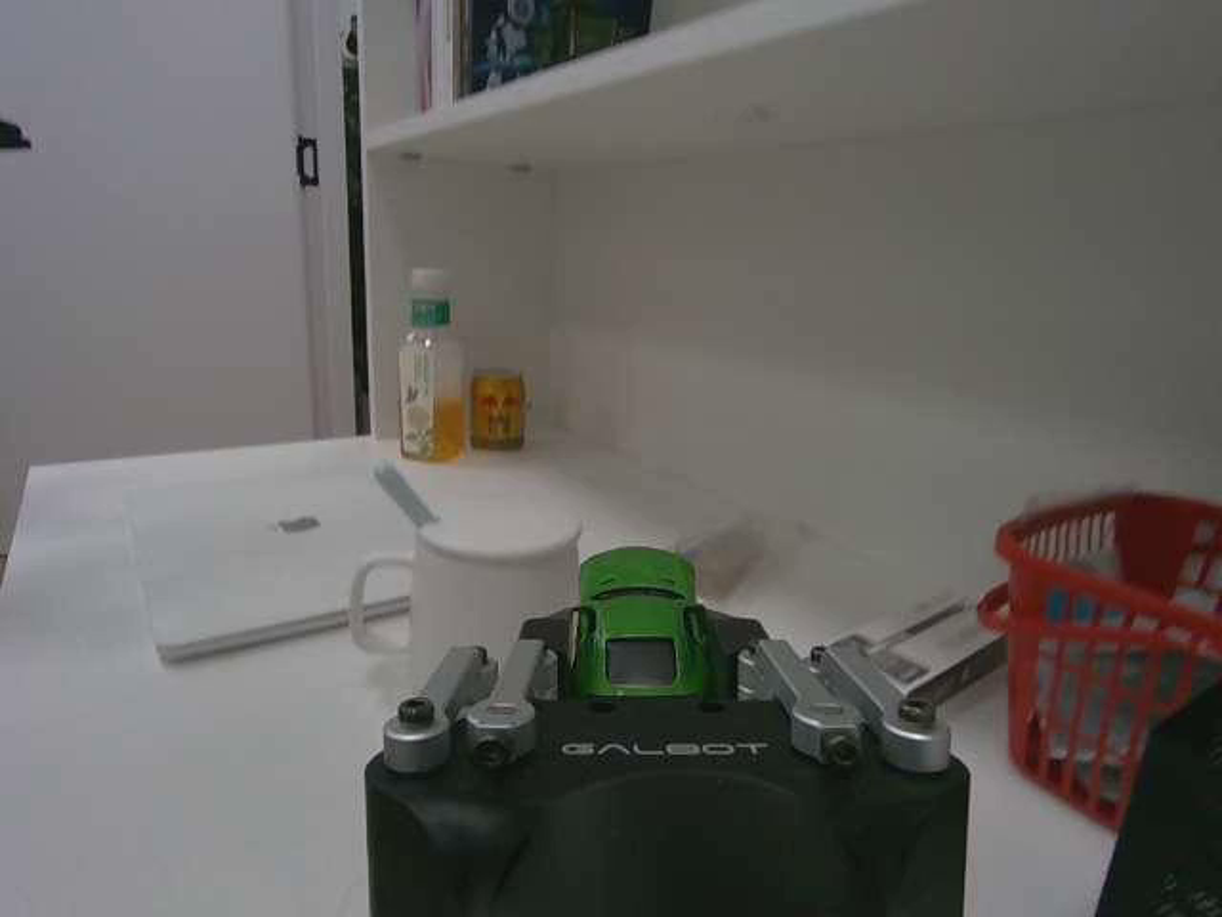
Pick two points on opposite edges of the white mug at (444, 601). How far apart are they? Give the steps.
True size ~ 12.6 cm
Edge pixels: (369, 651), (571, 519)
Size in pixels = sqrt((571 - 369)**2 + (651 - 519)**2) = 241 px
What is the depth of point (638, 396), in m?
0.848
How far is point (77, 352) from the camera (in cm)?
194.6
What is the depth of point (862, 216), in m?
0.575
